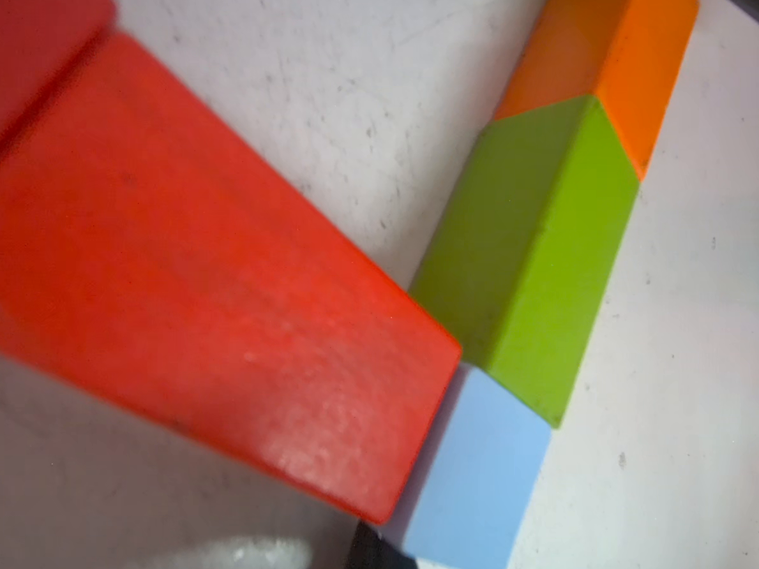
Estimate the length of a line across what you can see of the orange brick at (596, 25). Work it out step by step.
True size ≈ 3.6 cm
Endpoints: (546, 5), (681, 60)
Size in pixels = √((681 - 546)² + (60 - 5)²) = 146 px
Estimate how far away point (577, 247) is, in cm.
8.7
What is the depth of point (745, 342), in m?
0.265
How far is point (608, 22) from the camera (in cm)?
9.7
